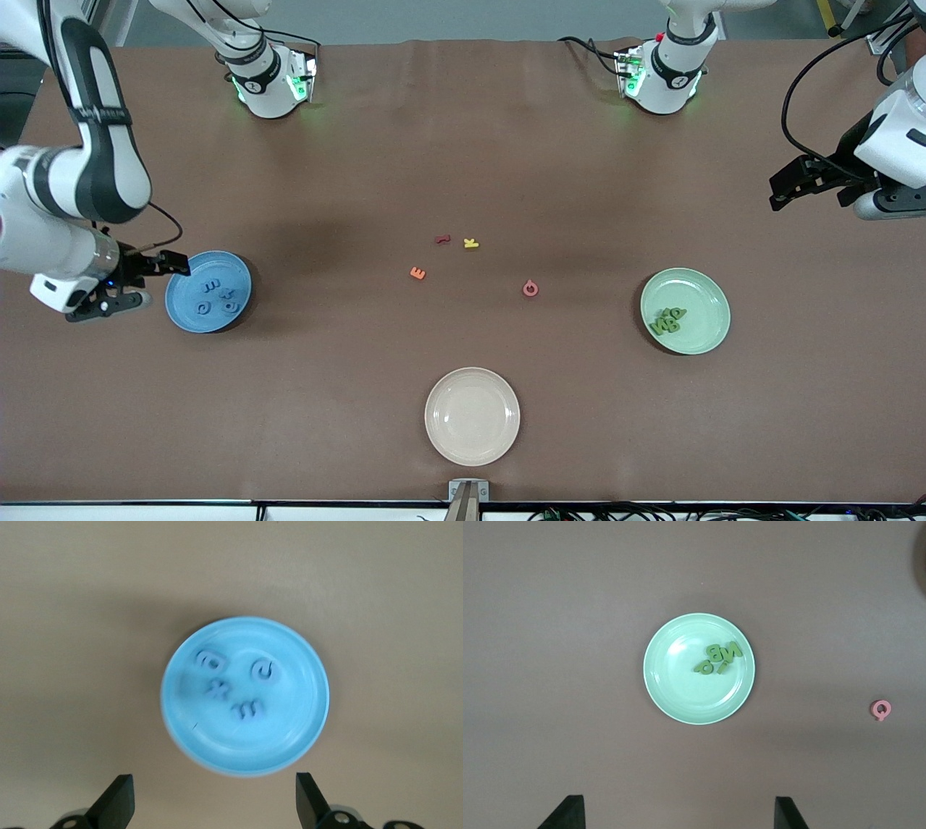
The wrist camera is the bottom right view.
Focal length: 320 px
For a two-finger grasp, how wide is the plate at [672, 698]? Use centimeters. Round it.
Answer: 20 centimeters
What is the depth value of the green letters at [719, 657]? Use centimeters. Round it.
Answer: 59 centimeters
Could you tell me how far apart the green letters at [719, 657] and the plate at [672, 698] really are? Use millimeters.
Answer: 115 millimeters
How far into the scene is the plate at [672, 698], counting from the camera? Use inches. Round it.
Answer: 24 inches
